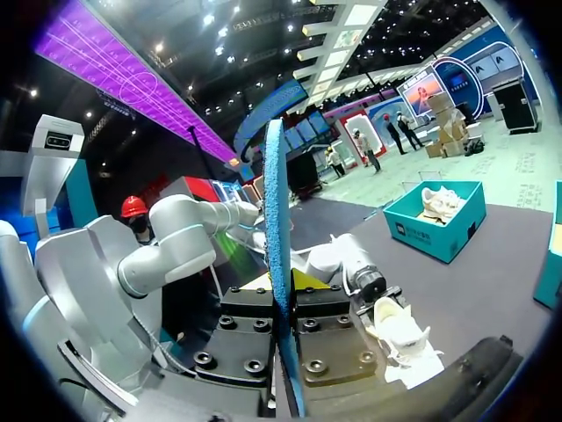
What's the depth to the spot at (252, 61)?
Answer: About 4862 millimeters
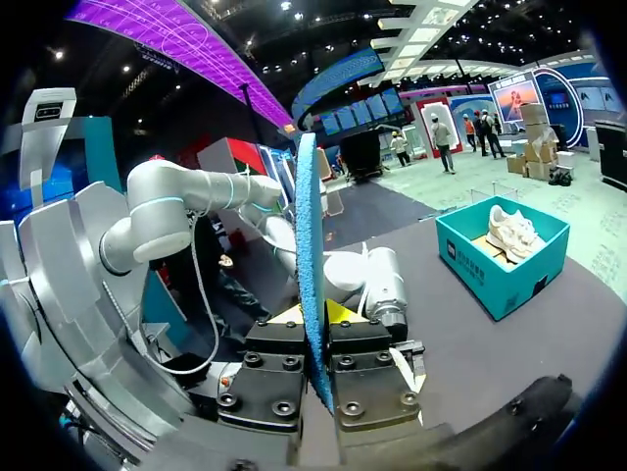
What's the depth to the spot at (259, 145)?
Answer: About 6380 millimeters
